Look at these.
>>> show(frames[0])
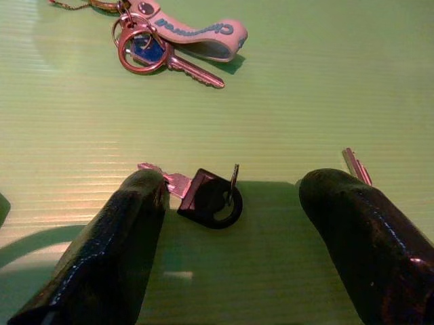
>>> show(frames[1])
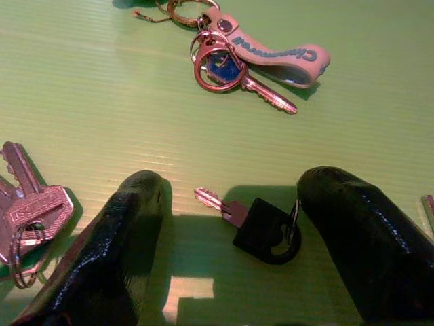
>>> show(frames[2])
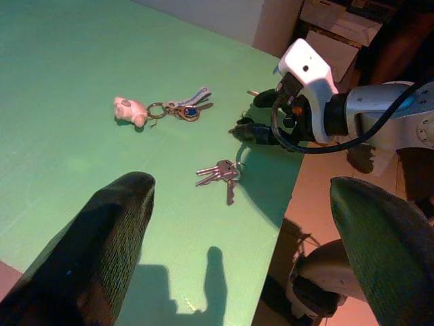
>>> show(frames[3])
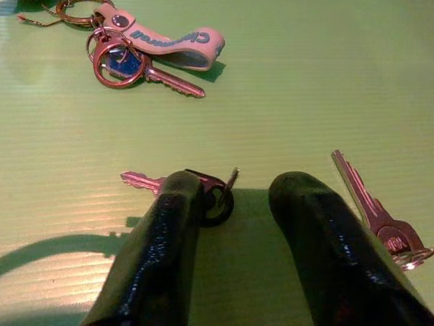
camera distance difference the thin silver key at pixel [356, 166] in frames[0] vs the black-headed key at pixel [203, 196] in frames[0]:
22 millimetres
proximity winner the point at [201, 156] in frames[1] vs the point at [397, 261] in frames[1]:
the point at [397, 261] in frames[1]
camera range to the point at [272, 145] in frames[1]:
121 millimetres
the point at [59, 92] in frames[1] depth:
122 millimetres
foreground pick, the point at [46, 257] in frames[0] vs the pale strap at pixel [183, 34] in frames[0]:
the point at [46, 257] in frames[0]
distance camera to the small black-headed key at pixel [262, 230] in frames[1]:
101 millimetres
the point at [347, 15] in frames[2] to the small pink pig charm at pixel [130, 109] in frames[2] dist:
893 millimetres
